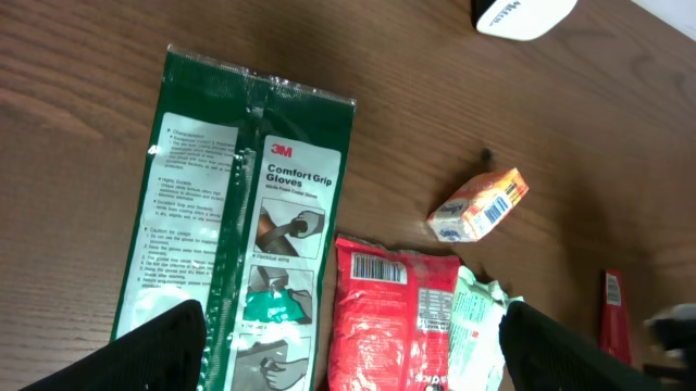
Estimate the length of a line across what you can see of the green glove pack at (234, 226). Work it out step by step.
Physical size ≈ 13.3 cm
Endpoints: (138, 208), (328, 245)
Size in the image = √((328 − 138)² + (245 − 208)²) = 194 px
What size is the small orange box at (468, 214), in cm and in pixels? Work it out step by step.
Physical size ≈ 8.6 cm
Endpoints: (441, 240), (516, 170)
Size in the image = √((516 − 441)² + (240 − 170)²) = 103 px
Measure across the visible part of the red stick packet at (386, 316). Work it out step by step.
Physical size ≈ 9.0 cm
Endpoints: (335, 314), (449, 320)
Size in the image = √((449 − 335)² + (320 − 314)²) = 114 px
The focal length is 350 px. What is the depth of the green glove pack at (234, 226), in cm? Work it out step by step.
Depth = focal length × physical size / size in the image = 350 × 13.3 / 194 = 24.0 cm
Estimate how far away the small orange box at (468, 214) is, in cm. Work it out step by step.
Depth = focal length × physical size / size in the image = 350 × 8.6 / 103 = 29.2 cm
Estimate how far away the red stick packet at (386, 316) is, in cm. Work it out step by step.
Depth = focal length × physical size / size in the image = 350 × 9.0 / 114 = 27.6 cm
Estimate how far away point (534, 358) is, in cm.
7.8
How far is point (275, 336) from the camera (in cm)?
24.8
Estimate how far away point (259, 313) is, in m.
0.246
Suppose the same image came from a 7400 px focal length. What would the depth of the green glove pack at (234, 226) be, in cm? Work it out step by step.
Depth = focal length × physical size / size in the image = 7400 × 13.3 / 194 = 507.3 cm
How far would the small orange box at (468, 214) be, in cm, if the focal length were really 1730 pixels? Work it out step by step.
Depth = focal length × physical size / size in the image = 1730 × 8.6 / 103 = 144.4 cm
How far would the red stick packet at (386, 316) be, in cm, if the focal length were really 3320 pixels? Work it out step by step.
Depth = focal length × physical size / size in the image = 3320 × 9.0 / 114 = 262.1 cm
